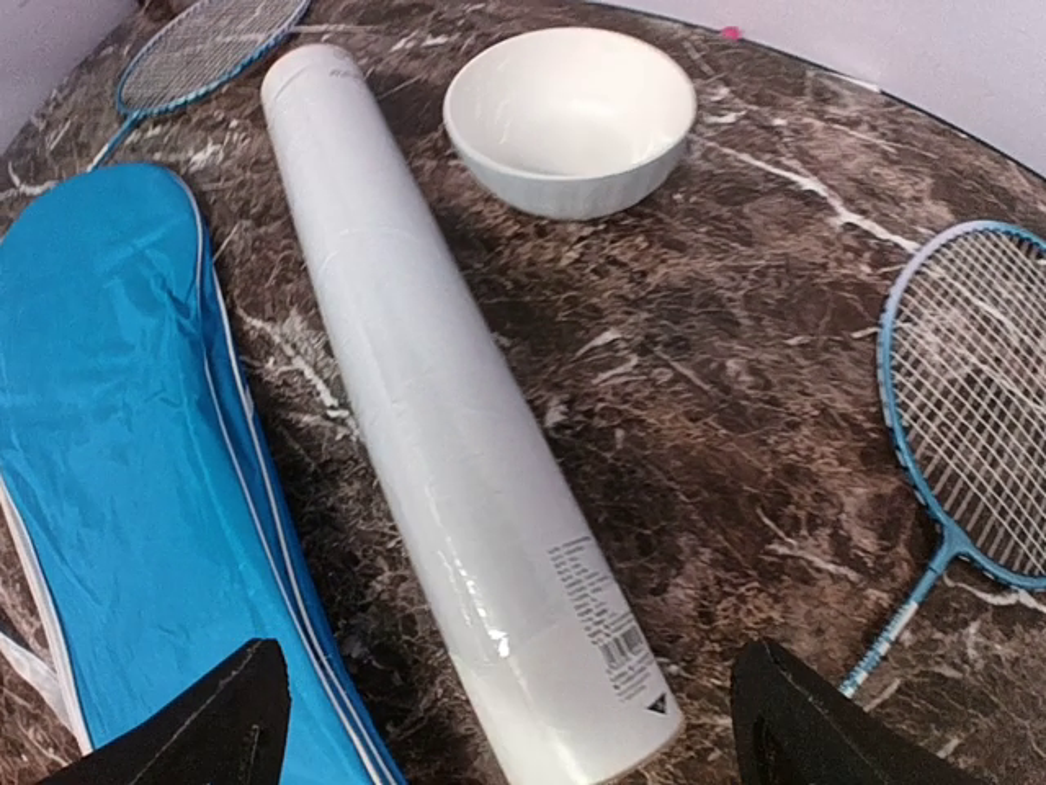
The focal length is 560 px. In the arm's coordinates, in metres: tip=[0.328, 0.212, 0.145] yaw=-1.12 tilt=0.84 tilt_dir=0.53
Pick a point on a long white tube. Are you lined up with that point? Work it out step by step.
Long white tube: pixel (572, 699)
Spot straight below the gripper: (530, 653)
Error right in the image ≈ 0.013 m
Error up in the image ≈ -0.014 m
Image right, in the arm's axes = (cos(yaw), sin(yaw)) = (cos(-1.12), sin(-1.12)) = (0.436, -0.900)
Image up, in the arm's axes = (-sin(yaw), cos(yaw)) = (0.900, 0.436)
Move = error right × image right + error up × image up = 0.013 × (0.436, -0.900) + (-0.014) × (0.900, 0.436) = (-0.007, -0.018) m
New position = tip + move = (0.328, 0.212) + (-0.007, -0.018) = (0.321, 0.194) m
Length of the move = √((-0.007)² + (-0.018)²) = 0.019 m
Lined up (within 0.02 m)? 0.019 < 0.02, so yes
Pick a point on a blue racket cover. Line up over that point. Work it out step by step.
Blue racket cover: pixel (147, 515)
Spot straight below the gripper: (530, 653)
Error right in the image ≈ -0.185 m
Error up in the image ≈ 0.045 m
Image right, in the arm's axes = (cos(yaw), sin(yaw)) = (cos(-1.12), sin(-1.12)) = (0.436, -0.900)
Image up, in the arm's axes = (-sin(yaw), cos(yaw)) = (0.900, 0.436)
Move = error right × image right + error up × image up = -0.185 × (0.436, -0.900) + 0.045 × (0.900, 0.436) = (-0.040, 0.186) m
New position = tip + move = (0.328, 0.212) + (-0.040, 0.186) = (0.288, 0.398) m
Length of the move = √((-0.040)² + 0.186²) = 0.190 m
Lined up before moving (within 0.02 m)? 0.190 ≥ 0.02, so no
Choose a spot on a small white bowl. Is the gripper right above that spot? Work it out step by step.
Small white bowl: pixel (567, 118)
Spot straight below the gripper: (530, 653)
Error right in the image ≈ 0.024 m
Error up in the image ≈ 0.257 m
Image right, in the arm's axes = (cos(yaw), sin(yaw)) = (cos(-1.12), sin(-1.12)) = (0.436, -0.900)
Image up, in the arm's axes = (-sin(yaw), cos(yaw)) = (0.900, 0.436)
Move = error right × image right + error up × image up = 0.024 × (0.436, -0.900) + 0.257 × (0.900, 0.436) = (0.242, 0.090) m
New position = tip + move = (0.328, 0.212) + (0.242, 0.090) = (0.570, 0.302) m
Length of the move = √(0.242² + 0.090²) = 0.258 m
Lined up (within 0.02 m)? 0.258 ≥ 0.02, so no
